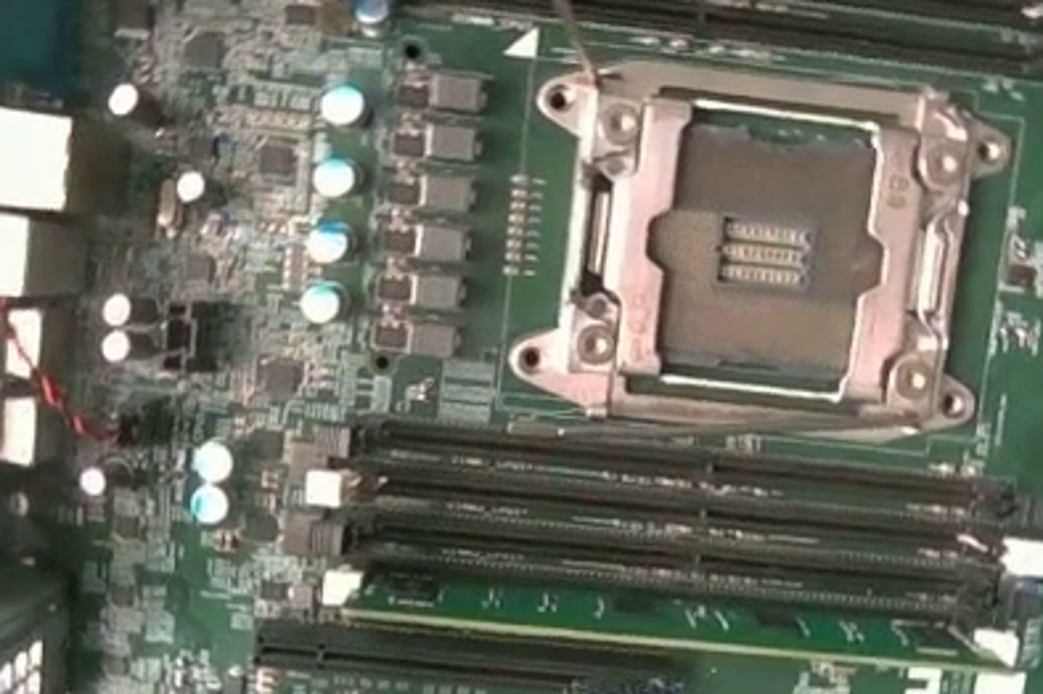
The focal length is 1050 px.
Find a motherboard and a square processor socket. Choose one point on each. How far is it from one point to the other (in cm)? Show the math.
Motherboard: at (829, 335), depth ≈ 22.7 cm
Square processor socket: at (766, 229), depth ≈ 22.5 cm
Offset in the image plane ≈ 2.7 cm
Depth offset = 22.7 - 22.5 = 0.2 cm
Distance = √(offset in the image plane² + depth offset²) = √(2.7² + 0.2²) = 2.7 cm
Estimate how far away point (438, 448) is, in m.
0.225
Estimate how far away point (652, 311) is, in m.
0.222
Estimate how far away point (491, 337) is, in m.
0.227
